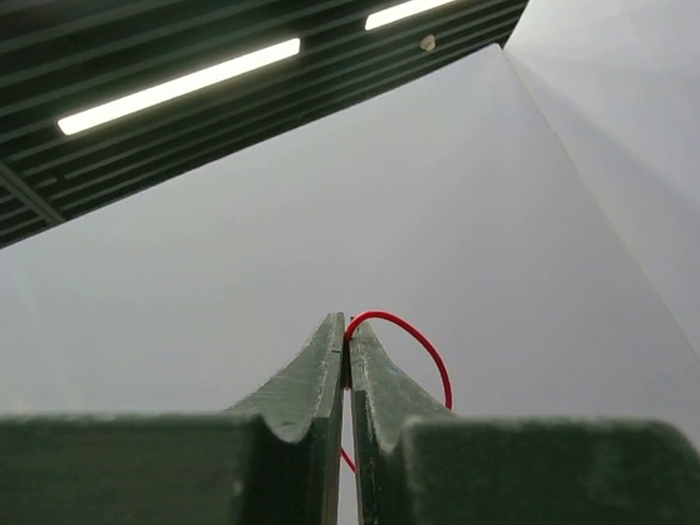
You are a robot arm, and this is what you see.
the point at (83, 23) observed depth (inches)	67
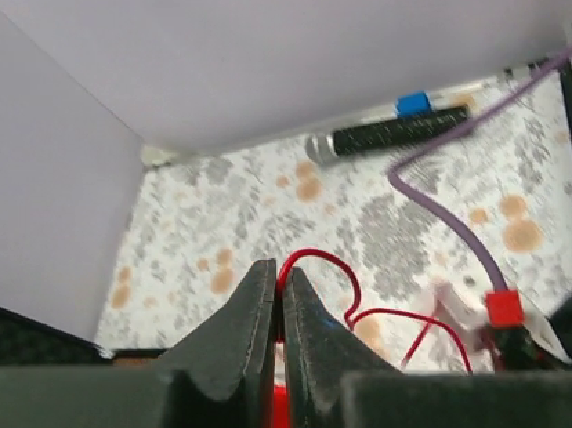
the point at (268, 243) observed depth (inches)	31
